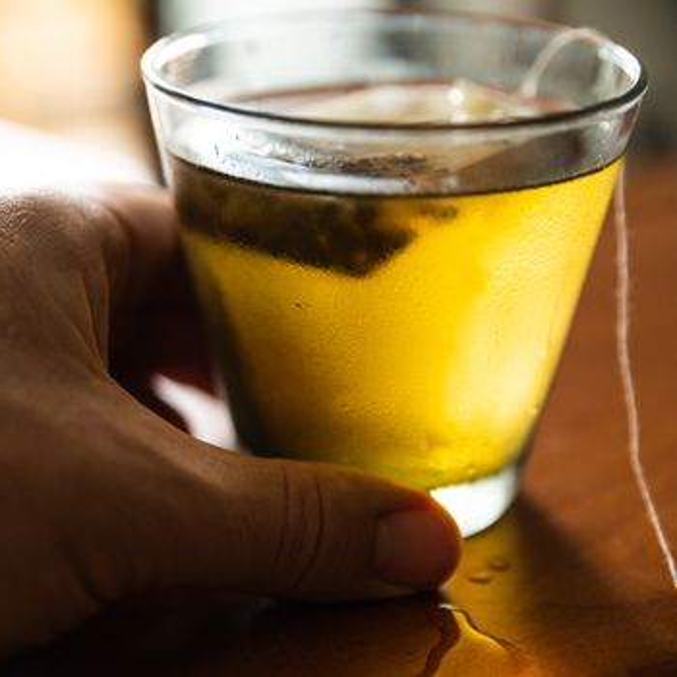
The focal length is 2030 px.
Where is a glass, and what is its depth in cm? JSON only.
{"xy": [391, 227], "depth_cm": 32.5}
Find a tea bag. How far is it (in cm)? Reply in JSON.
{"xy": [432, 111], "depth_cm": 37.1}
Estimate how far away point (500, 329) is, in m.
0.337
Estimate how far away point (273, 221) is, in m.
0.334
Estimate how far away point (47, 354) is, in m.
0.315
